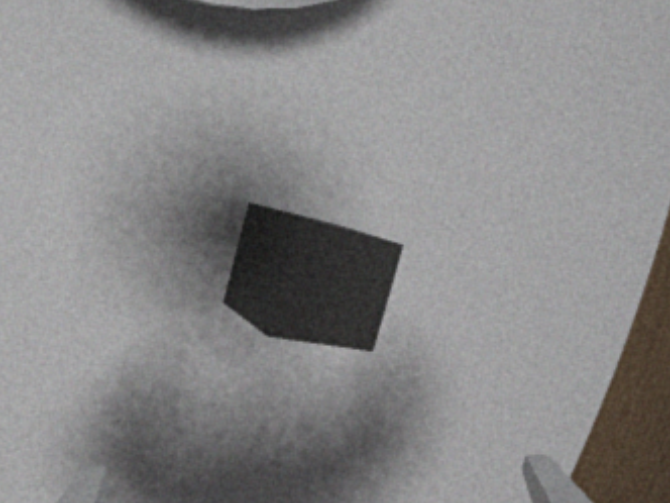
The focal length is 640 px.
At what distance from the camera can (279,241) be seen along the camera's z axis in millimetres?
208

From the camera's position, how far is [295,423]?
26.5 cm

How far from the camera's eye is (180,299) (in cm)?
23.0

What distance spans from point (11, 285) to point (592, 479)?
222.9 cm

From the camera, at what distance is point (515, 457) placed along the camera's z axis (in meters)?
0.344

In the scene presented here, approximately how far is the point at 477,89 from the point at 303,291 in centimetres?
13.6

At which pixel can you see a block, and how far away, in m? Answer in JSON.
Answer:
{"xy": [311, 279], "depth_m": 0.207}

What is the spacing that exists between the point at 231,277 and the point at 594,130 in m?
0.214

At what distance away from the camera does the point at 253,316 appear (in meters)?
0.214

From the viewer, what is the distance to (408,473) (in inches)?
11.98

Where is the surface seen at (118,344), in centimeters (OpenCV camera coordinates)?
(-7.8, 3.3, 22.1)

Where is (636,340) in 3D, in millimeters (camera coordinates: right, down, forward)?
(1013, 287, 1975)

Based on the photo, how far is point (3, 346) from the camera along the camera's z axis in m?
0.200

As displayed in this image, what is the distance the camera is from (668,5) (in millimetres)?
347
